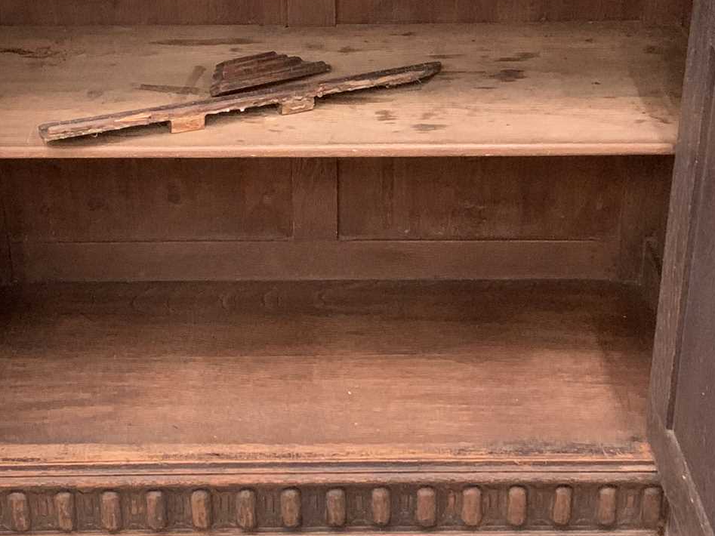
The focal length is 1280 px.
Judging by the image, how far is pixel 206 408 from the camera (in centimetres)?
161

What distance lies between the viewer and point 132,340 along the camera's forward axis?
1.73 metres

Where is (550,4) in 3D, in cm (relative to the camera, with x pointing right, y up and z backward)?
(26, 35, -168)

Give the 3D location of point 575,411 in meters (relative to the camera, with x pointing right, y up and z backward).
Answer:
(0.27, -0.18, -1.61)

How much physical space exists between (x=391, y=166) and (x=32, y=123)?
1.88ft

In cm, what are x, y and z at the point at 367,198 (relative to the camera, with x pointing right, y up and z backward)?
(1, 10, -183)

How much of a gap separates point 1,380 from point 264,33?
1.85ft

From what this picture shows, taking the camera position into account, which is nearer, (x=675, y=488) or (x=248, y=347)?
(x=675, y=488)

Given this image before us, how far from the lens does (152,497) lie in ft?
5.01

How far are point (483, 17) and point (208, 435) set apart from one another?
0.65m

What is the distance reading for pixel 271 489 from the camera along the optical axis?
154 cm

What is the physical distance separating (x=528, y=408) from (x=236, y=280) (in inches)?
19.6

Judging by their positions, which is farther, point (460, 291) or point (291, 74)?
point (460, 291)

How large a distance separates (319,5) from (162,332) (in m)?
0.49

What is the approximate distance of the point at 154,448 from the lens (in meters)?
1.54

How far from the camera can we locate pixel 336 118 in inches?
56.3

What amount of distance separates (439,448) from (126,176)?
2.00 feet

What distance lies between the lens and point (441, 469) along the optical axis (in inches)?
60.0

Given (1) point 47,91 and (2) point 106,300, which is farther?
(2) point 106,300

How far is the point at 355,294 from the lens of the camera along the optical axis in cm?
184

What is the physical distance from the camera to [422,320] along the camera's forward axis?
179cm
